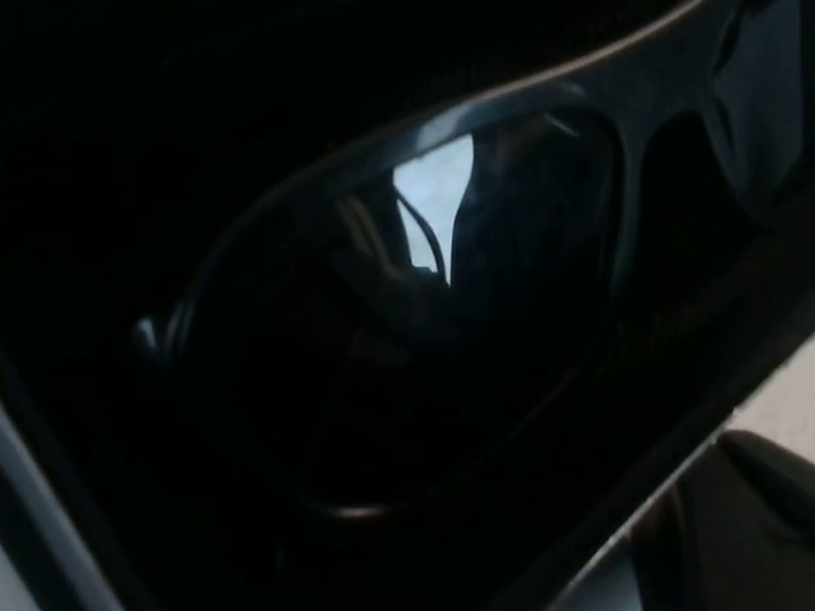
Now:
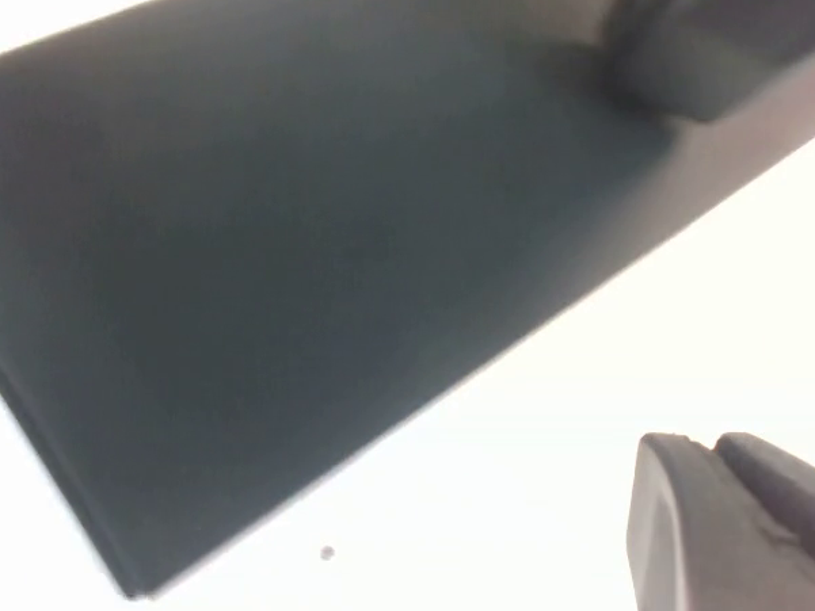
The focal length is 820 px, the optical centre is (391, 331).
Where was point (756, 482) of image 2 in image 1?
on the gripper
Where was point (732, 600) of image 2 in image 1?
on the gripper
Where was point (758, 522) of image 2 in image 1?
on the gripper
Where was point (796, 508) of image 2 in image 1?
on the gripper
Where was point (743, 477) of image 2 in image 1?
on the gripper
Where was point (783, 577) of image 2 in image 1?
on the gripper
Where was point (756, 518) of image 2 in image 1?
on the gripper
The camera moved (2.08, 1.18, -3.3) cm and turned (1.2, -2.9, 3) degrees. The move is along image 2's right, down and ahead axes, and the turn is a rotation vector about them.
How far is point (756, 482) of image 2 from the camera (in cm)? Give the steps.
Same point in image 1: it moves with the camera, so can't triangulate
Depth ~ 9.4 cm
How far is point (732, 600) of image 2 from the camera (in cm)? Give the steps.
Same point in image 1: it moves with the camera, so can't triangulate
Depth ~ 6.7 cm
